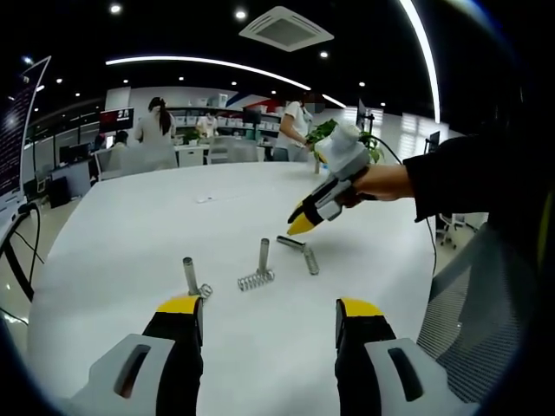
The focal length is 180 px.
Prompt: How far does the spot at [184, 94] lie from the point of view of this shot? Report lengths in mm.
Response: approx. 4122 mm

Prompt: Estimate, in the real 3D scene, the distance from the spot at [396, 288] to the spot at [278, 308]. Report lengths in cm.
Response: approx. 20.5 cm

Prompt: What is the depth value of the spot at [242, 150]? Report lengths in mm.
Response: approx. 2557 mm

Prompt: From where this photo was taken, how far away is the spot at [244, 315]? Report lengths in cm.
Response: approx. 19.4 cm

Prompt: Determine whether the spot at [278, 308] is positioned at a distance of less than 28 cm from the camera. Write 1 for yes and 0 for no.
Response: 1

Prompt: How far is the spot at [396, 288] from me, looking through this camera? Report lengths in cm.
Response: approx. 24.2 cm

